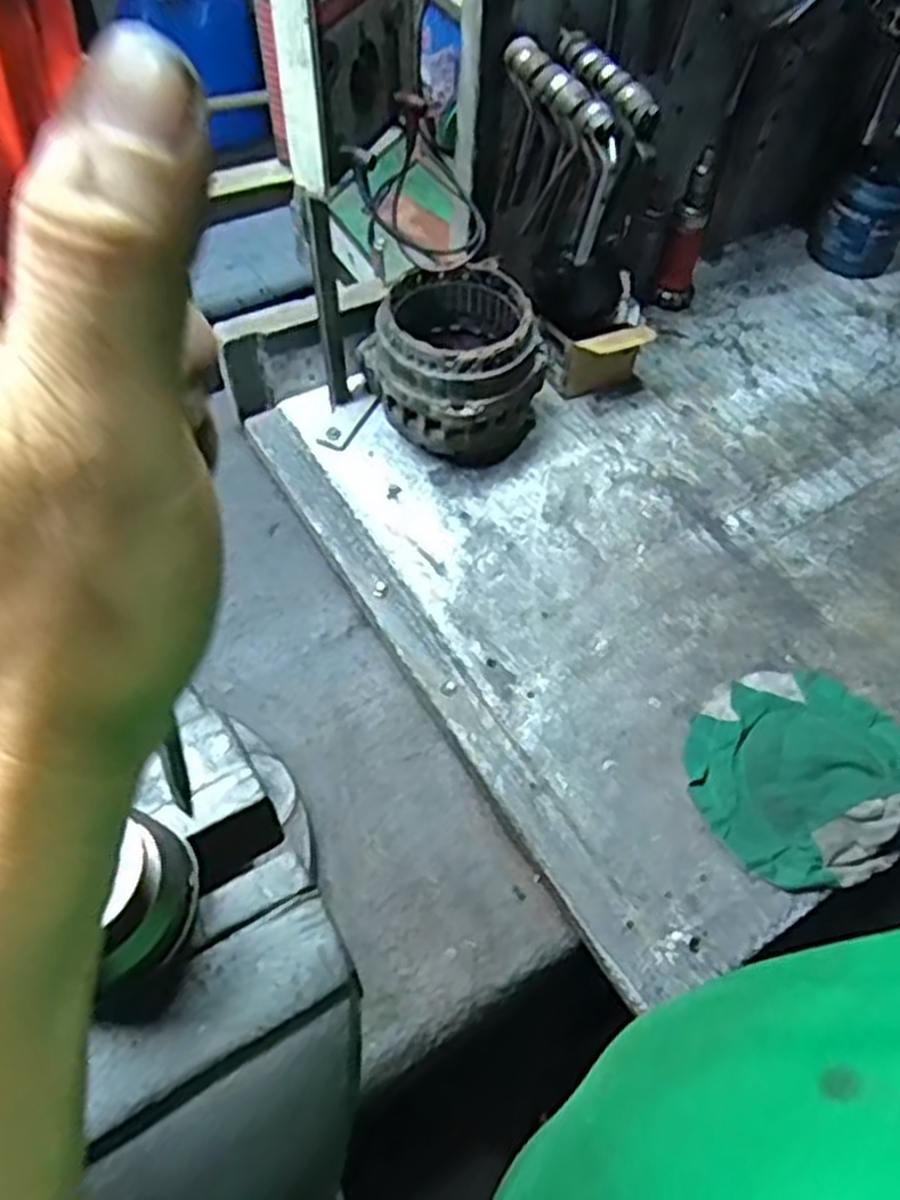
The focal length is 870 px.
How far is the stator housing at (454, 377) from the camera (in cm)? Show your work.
Opposite edges: (467, 263), (467, 466)
Physical size across the line of sight: about 16.9 cm
Size in the image = 466 - 263 = 203 px
Distance from the camera = focal length * physical size / size in the image = 870 * 16.9 / 203 = 72.4 cm
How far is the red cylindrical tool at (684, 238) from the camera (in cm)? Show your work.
Opposite edges: (704, 147), (669, 311)
Physical size across the line of sight: about 16.3 cm
Size in the image = sqrt((704 - 669)^2 + (311 - 147)^2) = 168 px
Distance from the camera = focal length * physical size / size in the image = 870 * 16.3 / 168 = 84.4 cm
